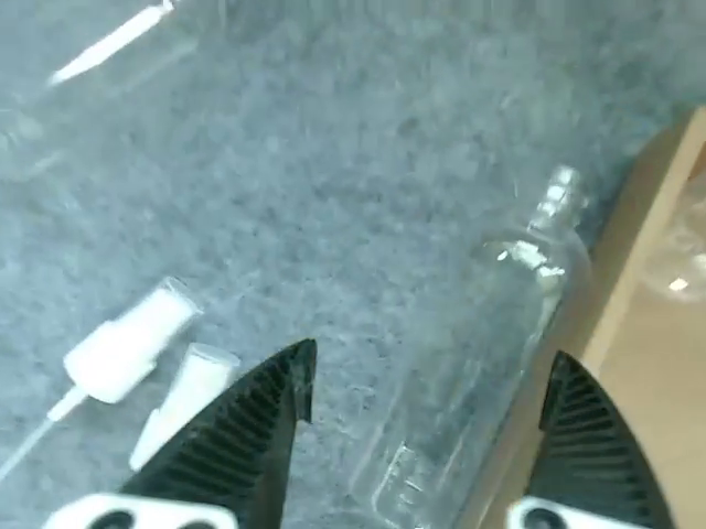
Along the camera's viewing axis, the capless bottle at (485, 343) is 16.6cm out.
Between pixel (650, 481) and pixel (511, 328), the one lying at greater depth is pixel (511, 328).
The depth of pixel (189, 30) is 18.6cm.
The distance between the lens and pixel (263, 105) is 18.0cm.
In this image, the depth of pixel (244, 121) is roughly 18.0cm.
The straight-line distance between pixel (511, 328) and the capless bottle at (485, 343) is 1.0cm.
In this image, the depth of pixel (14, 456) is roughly 17.7cm.
